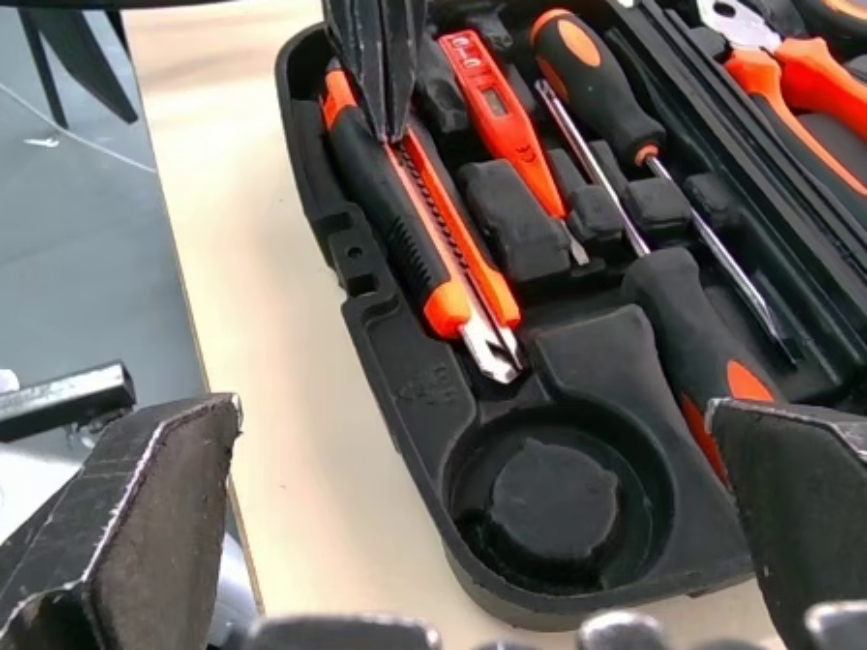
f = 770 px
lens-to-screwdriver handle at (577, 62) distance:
0.284m
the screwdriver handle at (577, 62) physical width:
0.022m
